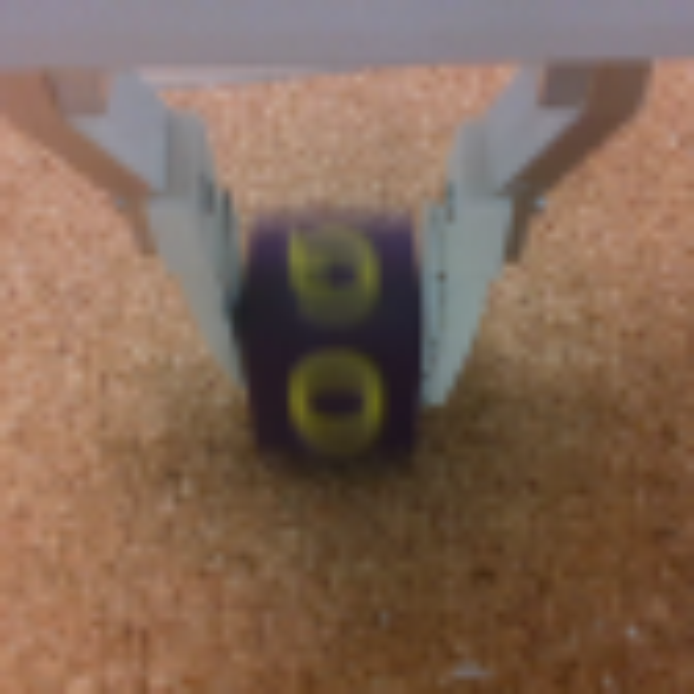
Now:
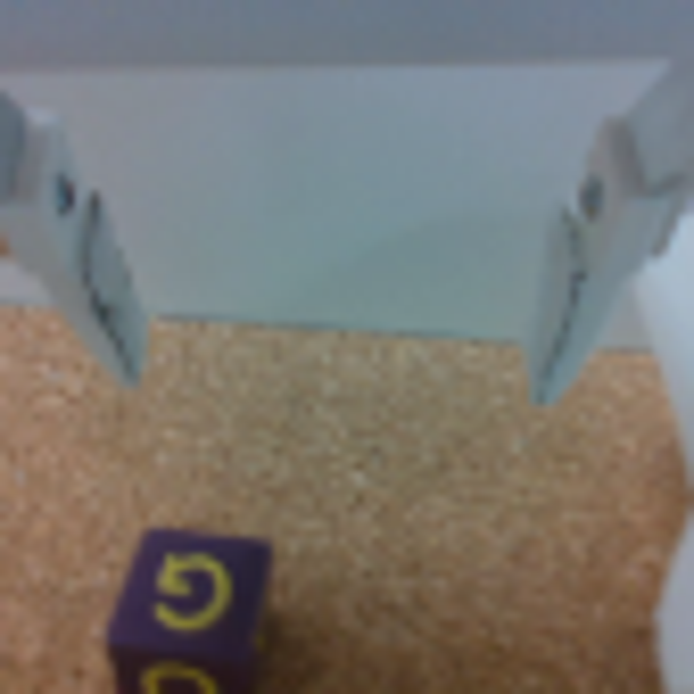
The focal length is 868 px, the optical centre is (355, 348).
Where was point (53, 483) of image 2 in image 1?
[139, 264]
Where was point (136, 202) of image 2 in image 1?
out of view
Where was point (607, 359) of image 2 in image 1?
out of view
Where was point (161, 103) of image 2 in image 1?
out of view
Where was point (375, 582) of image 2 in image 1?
[535, 306]
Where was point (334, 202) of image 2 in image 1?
out of view
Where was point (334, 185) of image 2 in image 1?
out of view
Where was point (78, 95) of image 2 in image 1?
out of view
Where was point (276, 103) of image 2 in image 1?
out of view
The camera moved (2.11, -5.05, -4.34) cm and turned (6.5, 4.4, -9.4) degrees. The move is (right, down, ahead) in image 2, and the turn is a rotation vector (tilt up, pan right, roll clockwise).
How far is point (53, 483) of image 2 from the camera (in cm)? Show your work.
In image 1: (139, 264)
Lens distortion: small
Corrected for the turn = (139, 264) rotated by (-6.5, -4.4, 9.4) degrees = (78, 321)
Disparity in y = 321 − 483 = -162 px
Pixels from centre = 321 − 348 = -27 px
Depth = (focal length × move down − pixels from centre × move ahead) / disparity = (868 × (-5.05) − (-27) × (-4.34)) / (-162) = (-4383.4 − 117.18) / (-162) = -4500.58 / (-162) = 27.8 cm
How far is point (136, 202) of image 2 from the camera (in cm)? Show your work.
In image 1: out of view, so can't triangulate
Estimated depth ≈ 31.6 cm
